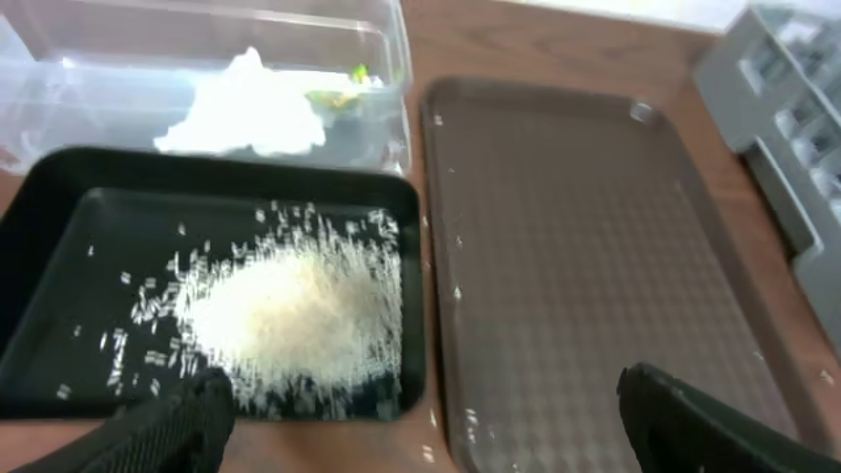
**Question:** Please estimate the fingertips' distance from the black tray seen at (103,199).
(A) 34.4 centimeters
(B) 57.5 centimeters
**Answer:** (A) 34.4 centimeters

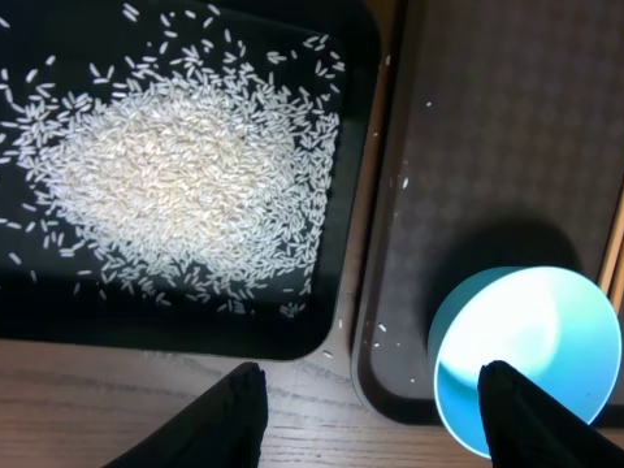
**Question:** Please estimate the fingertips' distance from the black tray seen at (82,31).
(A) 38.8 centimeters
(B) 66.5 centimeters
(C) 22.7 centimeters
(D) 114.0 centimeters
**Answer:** (C) 22.7 centimeters

